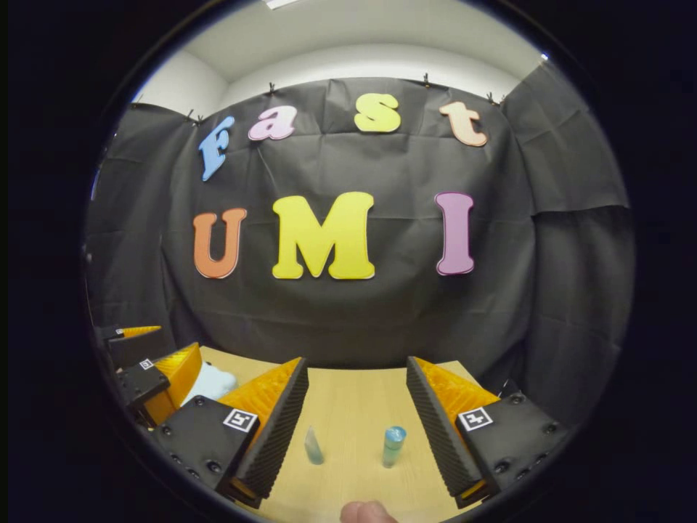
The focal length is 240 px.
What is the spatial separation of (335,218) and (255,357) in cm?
66.2

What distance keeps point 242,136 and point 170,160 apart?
1.327 feet

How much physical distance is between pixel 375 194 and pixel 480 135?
22.25 inches

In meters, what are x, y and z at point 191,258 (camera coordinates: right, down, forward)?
(-0.640, -0.032, 0.824)

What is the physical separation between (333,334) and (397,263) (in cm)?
33.7

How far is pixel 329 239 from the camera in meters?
0.754

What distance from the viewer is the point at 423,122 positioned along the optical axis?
2.462 feet

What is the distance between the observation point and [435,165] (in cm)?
73.8

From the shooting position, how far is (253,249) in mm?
811

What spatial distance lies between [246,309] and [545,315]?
1.133 metres

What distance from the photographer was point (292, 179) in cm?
78.9

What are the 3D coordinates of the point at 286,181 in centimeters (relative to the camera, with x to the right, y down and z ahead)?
(-21.9, -33.0, 79.4)

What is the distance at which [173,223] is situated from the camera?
0.836 meters

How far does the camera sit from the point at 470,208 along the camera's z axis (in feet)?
2.350

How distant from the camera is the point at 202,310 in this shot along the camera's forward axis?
0.810 metres

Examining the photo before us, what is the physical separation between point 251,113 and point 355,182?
0.680 meters

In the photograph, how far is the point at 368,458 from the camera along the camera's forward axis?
0.318 meters

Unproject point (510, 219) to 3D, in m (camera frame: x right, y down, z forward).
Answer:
(0.592, -0.191, 0.724)
